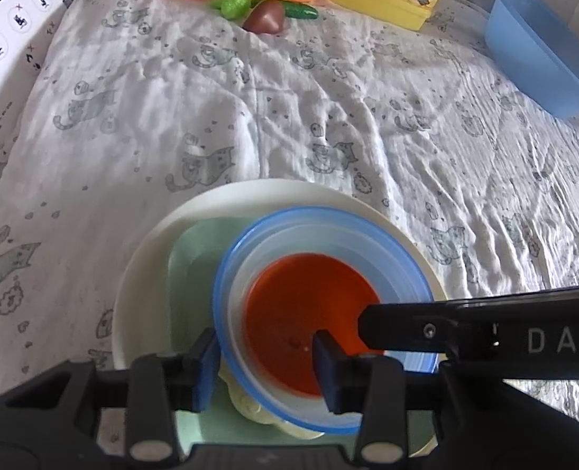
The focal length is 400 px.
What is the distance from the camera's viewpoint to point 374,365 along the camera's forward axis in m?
0.10

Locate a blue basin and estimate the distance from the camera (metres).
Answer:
(542, 52), 0.410 metres

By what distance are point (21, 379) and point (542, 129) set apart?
0.62 m

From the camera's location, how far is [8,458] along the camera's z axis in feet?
0.15

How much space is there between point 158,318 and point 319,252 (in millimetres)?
83

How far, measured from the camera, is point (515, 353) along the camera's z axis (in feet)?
0.27

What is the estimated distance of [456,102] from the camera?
0.40m

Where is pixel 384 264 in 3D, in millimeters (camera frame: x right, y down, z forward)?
(44, 14, 177)

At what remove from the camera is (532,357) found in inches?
3.13

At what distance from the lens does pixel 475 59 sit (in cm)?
47.6

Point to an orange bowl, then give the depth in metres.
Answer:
[304, 320], 0.157 metres

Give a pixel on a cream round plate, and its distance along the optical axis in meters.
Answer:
(155, 268), 0.188 meters

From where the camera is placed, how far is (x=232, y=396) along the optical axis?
170 mm

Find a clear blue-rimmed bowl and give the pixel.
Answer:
(240, 247)

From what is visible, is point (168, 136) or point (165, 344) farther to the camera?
point (168, 136)

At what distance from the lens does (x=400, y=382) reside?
3.38 inches

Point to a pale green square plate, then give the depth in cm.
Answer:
(193,252), 20.4 cm

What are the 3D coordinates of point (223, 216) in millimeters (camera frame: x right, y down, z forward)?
(-37, -10, 217)

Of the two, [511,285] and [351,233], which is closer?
[351,233]

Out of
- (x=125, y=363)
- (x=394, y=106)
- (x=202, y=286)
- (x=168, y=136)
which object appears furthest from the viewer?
(x=394, y=106)

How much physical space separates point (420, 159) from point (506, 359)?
259mm

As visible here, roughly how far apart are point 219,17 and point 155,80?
0.406 feet
